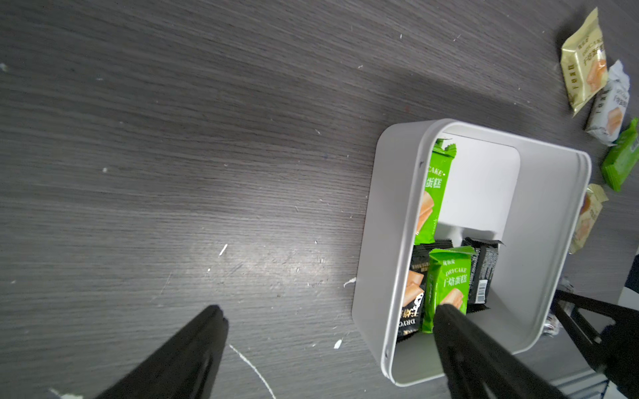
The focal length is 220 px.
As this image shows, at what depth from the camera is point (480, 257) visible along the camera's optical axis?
221 millimetres

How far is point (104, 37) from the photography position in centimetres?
11.9

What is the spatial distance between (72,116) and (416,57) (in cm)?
23.2

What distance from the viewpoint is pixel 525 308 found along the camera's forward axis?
0.230m

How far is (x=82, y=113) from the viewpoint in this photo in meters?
0.122

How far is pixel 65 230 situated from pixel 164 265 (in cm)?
5.3

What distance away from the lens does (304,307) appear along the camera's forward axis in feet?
0.628

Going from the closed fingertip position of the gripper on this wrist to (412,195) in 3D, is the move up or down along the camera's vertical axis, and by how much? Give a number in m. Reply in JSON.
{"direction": "up", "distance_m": 0.050}

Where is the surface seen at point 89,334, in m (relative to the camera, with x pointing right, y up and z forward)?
(-0.148, -0.084, 0.141)

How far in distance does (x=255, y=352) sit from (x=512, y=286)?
269 millimetres

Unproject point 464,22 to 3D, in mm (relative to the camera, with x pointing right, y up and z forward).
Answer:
(124, 140, 193)

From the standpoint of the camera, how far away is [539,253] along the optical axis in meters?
0.221

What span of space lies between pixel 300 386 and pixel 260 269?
0.120m

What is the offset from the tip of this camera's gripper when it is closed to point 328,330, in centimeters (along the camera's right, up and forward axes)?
(0.6, -6.6, 10.9)

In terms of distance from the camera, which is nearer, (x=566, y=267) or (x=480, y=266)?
(x=480, y=266)

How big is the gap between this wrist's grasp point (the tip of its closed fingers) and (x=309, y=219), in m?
0.089

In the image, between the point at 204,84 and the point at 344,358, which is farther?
the point at 344,358

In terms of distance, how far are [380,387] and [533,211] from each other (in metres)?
0.236

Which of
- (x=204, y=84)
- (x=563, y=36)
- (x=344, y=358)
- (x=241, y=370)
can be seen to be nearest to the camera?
(x=204, y=84)

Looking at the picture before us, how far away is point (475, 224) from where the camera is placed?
0.239m

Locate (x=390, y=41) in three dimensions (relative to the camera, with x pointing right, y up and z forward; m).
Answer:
(0.054, 0.112, 0.174)

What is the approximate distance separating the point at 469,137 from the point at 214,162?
223 mm

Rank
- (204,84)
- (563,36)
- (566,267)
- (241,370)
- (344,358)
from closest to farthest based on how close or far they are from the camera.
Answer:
(204,84), (241,370), (344,358), (563,36), (566,267)

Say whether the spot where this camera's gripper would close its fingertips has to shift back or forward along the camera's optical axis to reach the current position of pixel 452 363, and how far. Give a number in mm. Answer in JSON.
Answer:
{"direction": "back", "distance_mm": 19}

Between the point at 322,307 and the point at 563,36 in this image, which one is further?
the point at 563,36

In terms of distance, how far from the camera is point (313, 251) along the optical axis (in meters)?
0.184

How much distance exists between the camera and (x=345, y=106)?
171mm
